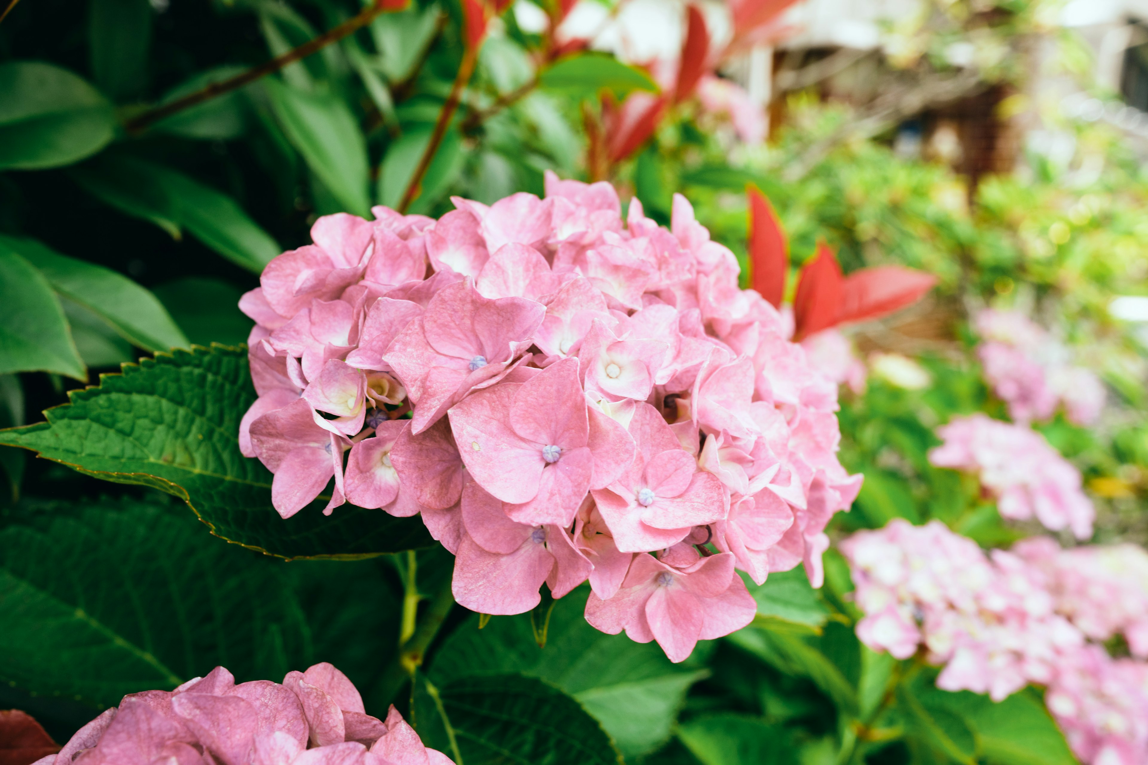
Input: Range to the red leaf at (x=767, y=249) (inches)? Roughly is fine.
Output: 12 inches
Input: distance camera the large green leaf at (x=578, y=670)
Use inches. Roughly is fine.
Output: 10 inches
